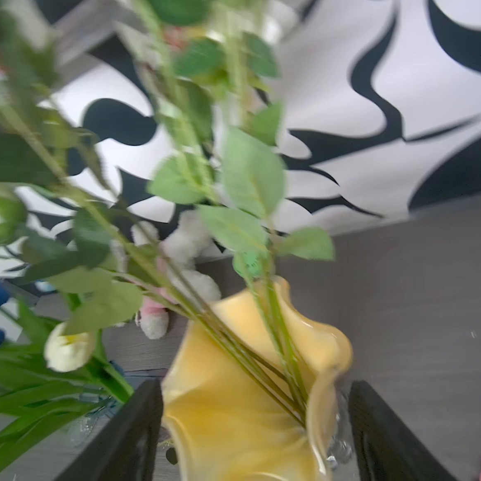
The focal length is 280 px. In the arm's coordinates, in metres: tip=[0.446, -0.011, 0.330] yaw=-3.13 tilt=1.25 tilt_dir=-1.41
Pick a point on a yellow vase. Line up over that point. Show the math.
Yellow vase: pixel (216, 452)
Going straight down, the gripper lands at: (382, 477)
Gap right in the picture: about -0.087 m
Gap up in the picture: about 0.001 m
Picture right, in the arm's axes = (cos(yaw), sin(yaw)) = (cos(-3.13), sin(-3.13)) = (-1.000, -0.012)
Picture up, in the arm's axes = (-sin(yaw), cos(yaw)) = (0.012, -1.000)
Move = gap right * picture right + gap up * picture up = -0.087 * (-1.000, -0.012) + 0.001 * (0.012, -1.000) = (0.087, 0.000) m
New position = tip + move = (0.446, -0.011) + (0.087, 0.000) = (0.533, -0.011) m
Distance to move = sqrt(0.087^2 + 0.000^2) = 0.087 m
Lined up to begin with (within 0.02 m)? 0.087 >= 0.02, so no
